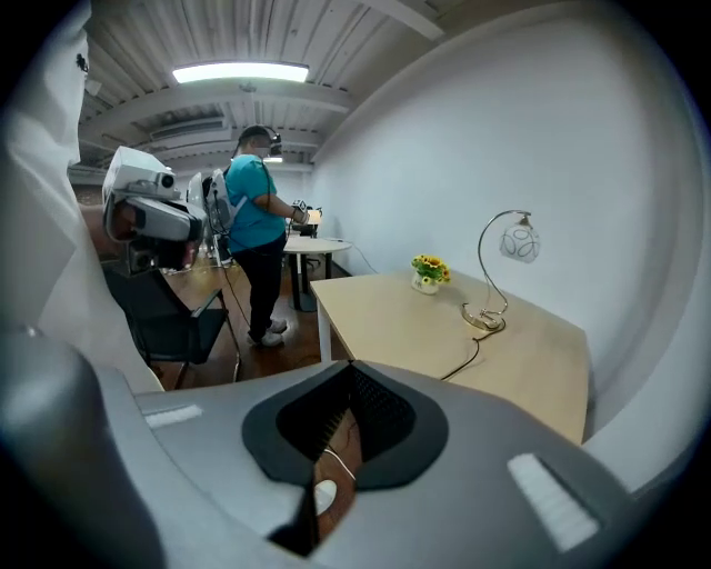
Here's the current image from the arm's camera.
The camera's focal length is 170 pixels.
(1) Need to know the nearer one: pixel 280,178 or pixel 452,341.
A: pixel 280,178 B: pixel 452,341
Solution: B
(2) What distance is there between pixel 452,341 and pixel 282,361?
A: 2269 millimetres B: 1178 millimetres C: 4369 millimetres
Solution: B
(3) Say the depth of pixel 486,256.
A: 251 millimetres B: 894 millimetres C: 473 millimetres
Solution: B
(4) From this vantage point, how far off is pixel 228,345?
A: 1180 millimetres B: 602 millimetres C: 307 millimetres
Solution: A
